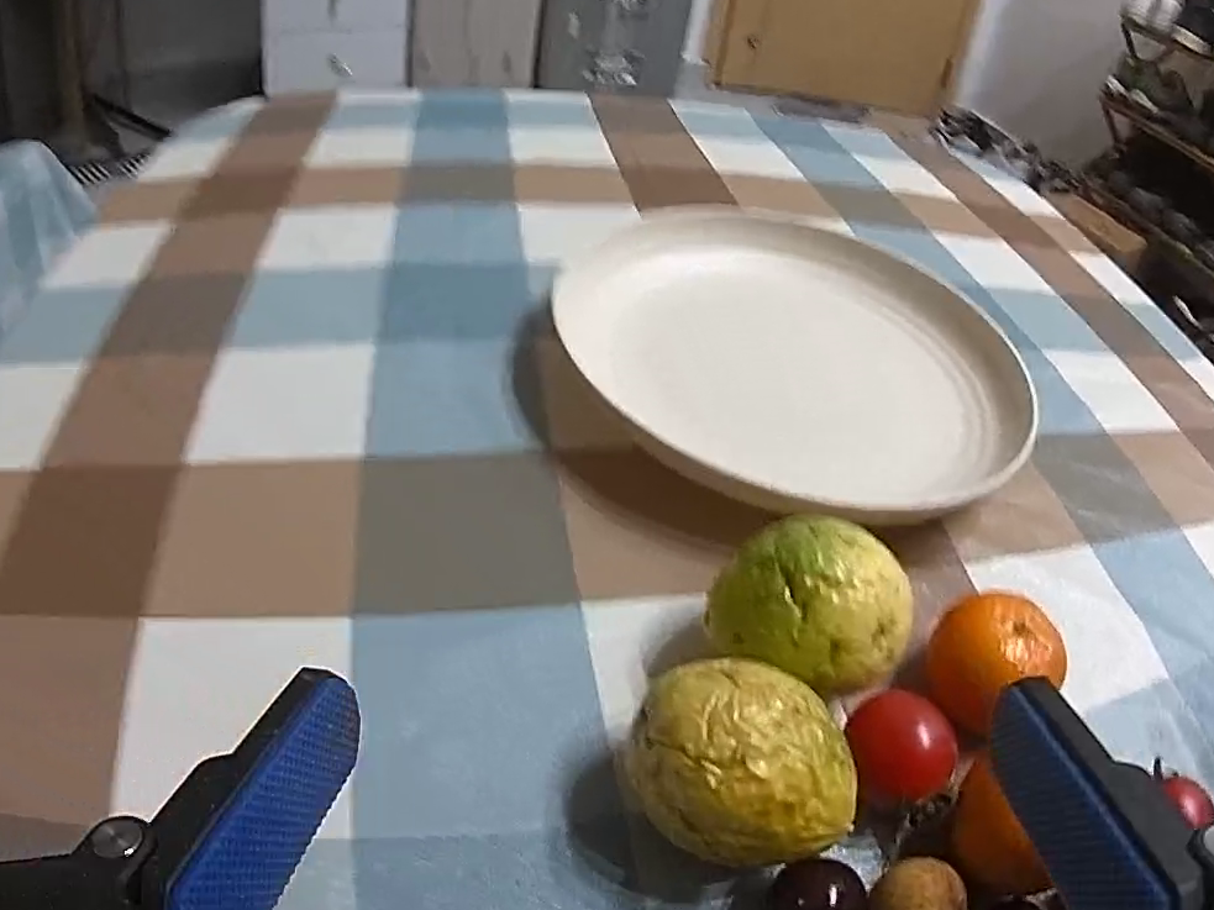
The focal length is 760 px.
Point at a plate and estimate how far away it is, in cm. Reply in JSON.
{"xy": [784, 359], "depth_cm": 31.7}
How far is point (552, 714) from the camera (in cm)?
18.7
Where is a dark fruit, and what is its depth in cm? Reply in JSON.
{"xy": [818, 905], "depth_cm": 14.0}
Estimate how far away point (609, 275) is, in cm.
32.1
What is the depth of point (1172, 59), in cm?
141.0
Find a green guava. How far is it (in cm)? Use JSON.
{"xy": [812, 599], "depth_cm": 17.3}
